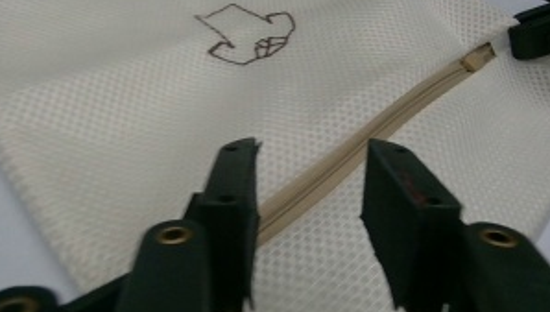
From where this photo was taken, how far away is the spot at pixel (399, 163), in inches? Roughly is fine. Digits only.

4

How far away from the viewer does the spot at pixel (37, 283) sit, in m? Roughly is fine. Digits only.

0.14

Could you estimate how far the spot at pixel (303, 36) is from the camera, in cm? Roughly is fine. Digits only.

26

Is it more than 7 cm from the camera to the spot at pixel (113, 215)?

Yes

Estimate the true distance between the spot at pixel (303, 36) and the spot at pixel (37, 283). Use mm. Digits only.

198

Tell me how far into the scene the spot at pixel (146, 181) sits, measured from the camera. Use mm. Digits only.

174

